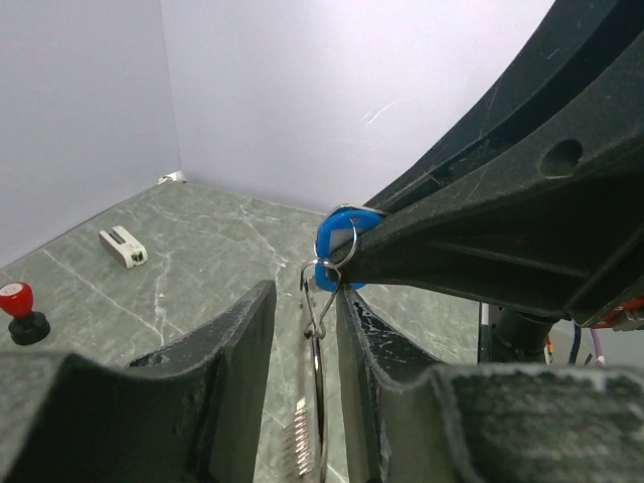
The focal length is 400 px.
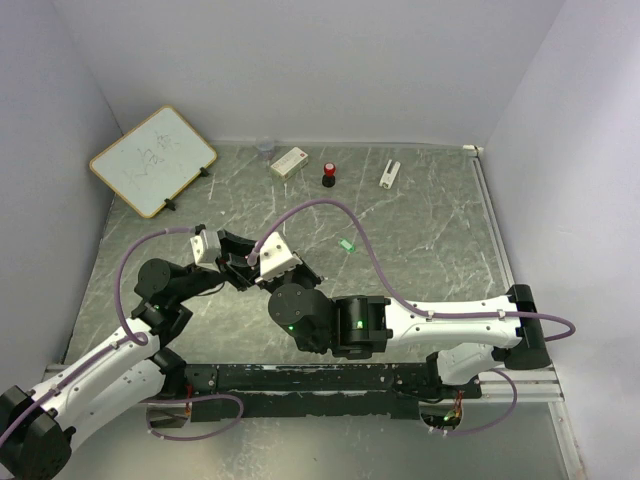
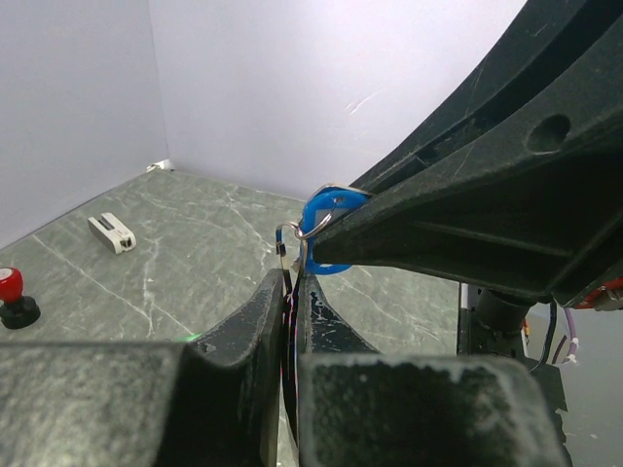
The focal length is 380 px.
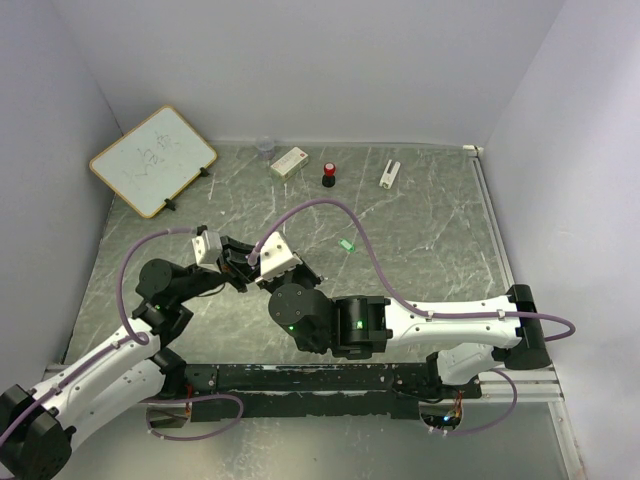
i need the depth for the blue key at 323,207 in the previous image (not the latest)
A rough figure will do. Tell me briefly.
Roughly 5 inches.
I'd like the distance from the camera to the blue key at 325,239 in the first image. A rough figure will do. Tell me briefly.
I'd say 5 inches.
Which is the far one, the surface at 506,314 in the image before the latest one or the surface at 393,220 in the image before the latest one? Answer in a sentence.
The surface at 506,314 in the image before the latest one is the more distant one.
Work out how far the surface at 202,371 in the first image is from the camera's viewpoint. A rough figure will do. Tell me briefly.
I'd say 3 inches.
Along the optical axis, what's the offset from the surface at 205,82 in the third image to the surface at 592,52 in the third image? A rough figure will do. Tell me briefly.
Estimated -29 inches.
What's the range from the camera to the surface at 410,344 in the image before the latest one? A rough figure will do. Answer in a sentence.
The camera is 20 inches from the surface at 410,344 in the image before the latest one.
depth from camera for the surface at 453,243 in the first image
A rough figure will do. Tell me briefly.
Maybe 5 inches.
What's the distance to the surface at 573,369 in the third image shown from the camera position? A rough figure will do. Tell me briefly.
Roughly 19 inches from the viewpoint.
